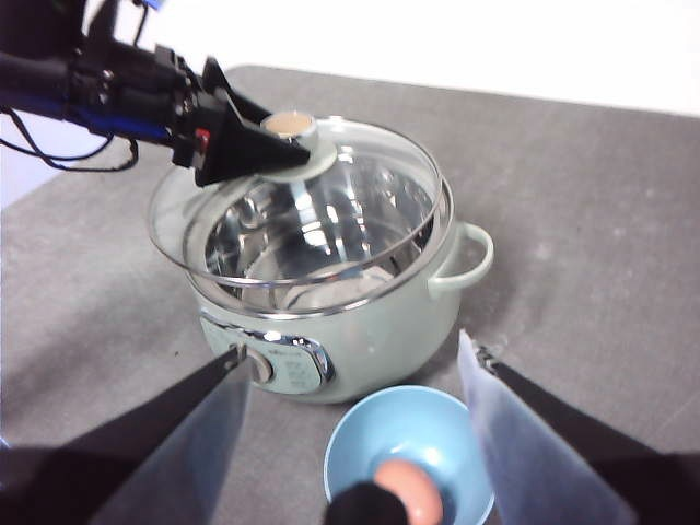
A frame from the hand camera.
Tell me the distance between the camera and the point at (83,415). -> 0.476 m.
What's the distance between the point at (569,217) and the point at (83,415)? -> 0.557 m.
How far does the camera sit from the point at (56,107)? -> 0.319 m.
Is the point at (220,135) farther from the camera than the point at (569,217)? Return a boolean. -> False
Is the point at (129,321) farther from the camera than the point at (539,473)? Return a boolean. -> True
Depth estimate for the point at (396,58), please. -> 0.872 m.
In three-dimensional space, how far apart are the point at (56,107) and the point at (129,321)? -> 0.301 m.
